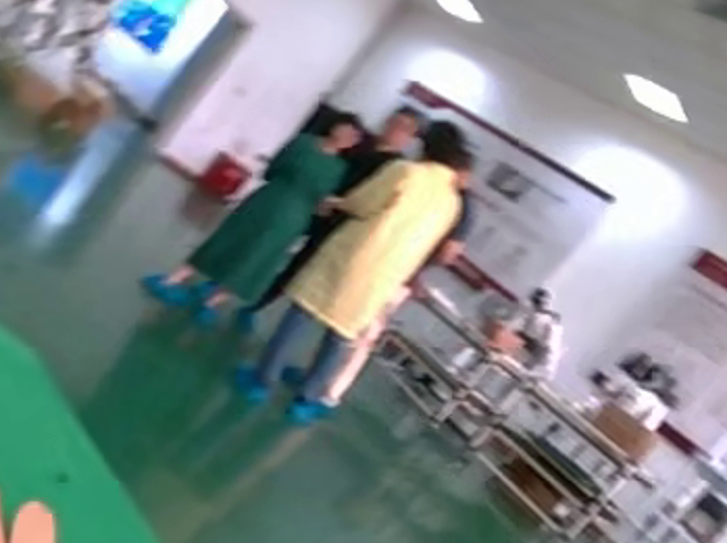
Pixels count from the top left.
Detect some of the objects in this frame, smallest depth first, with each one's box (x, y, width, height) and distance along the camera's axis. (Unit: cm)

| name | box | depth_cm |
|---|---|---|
| brown cardboard box | [592, 404, 66, 60] | 451.0 |
| brown cardboard box | [506, 458, 59, 58] | 486.9 |
| ceiling light | [625, 75, 62, 48] | 541.0 |
| red wall poster | [398, 83, 217, 215] | 597.3 |
| red box | [198, 152, 54, 48] | 650.8 |

